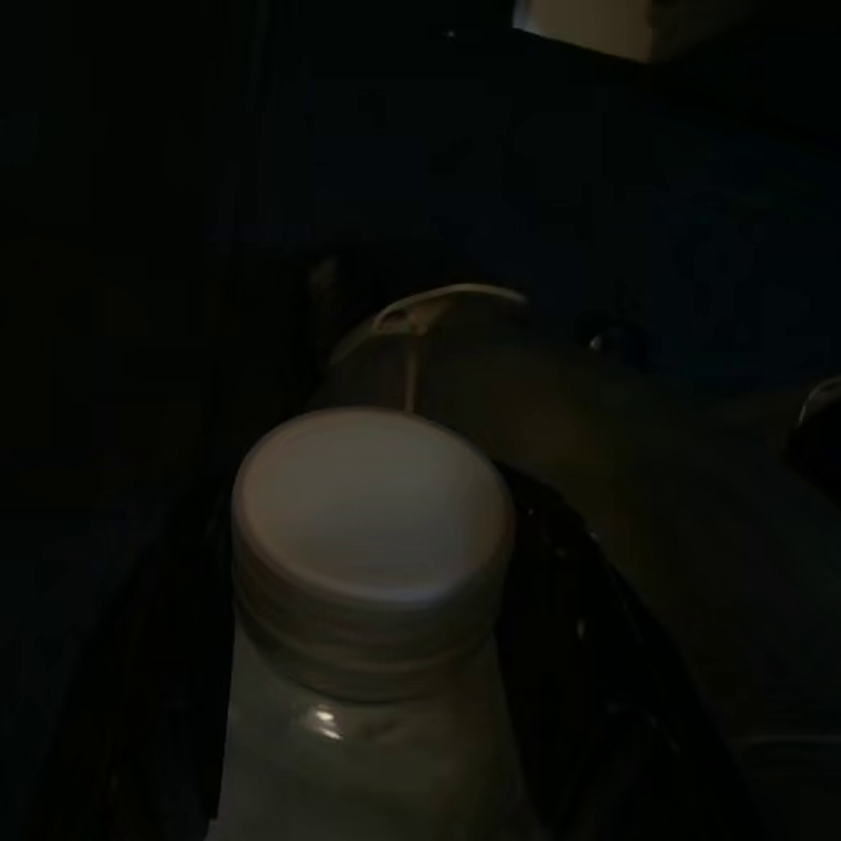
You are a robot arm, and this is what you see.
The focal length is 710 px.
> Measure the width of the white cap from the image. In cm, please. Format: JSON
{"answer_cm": 3.3}
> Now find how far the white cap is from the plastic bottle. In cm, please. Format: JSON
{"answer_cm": 2.2}
